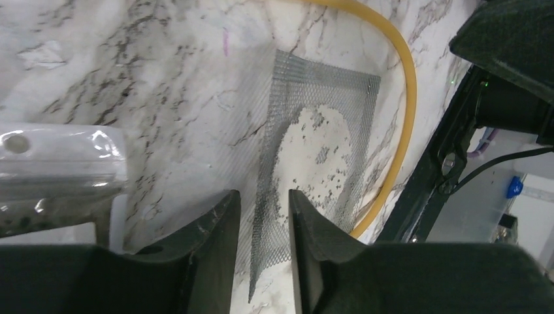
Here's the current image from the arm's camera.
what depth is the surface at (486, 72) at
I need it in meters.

Around 0.311 m.

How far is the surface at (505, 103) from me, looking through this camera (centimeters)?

Looks like 29.5 cm.

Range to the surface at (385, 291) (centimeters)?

Close to 3.1 cm.

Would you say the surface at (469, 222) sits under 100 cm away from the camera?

yes

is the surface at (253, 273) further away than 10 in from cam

no

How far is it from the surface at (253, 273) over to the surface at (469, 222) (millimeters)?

Looks like 458 mm.

